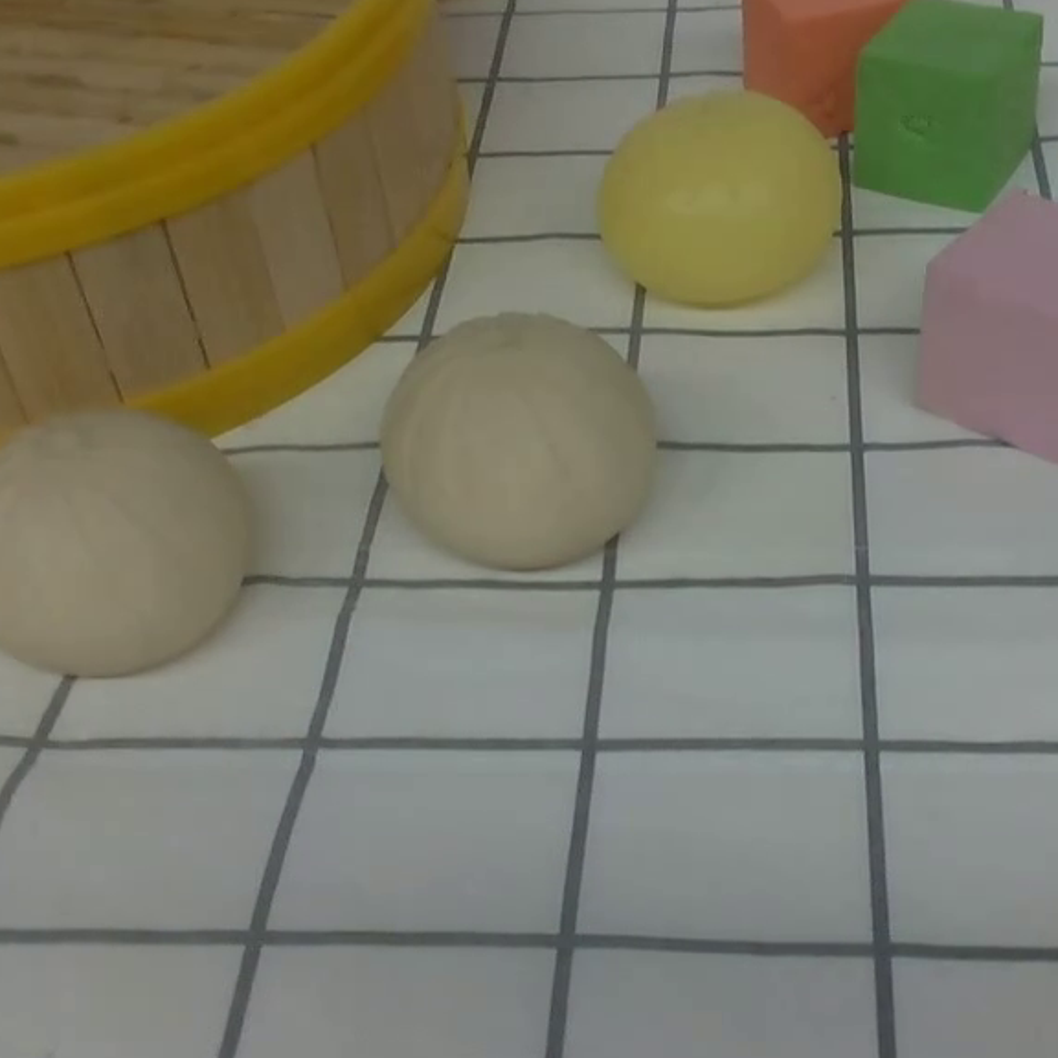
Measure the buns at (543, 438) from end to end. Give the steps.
Physical size ~ 5.1 cm
Endpoints: (383, 462), (654, 423)
Apparent size = sqrt((654 - 383)**2 + (462 - 423)**2) = 274 px
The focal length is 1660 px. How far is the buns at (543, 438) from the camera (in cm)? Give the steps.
Depth = focal length * physical size / apparent size = 1660 * 5.1 / 274 = 30.9 cm
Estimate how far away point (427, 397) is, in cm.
30.7
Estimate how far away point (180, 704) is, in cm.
29.8
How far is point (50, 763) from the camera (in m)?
0.291
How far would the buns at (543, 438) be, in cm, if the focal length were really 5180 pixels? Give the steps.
Depth = focal length * physical size / apparent size = 5180 * 5.1 / 274 = 96.4 cm
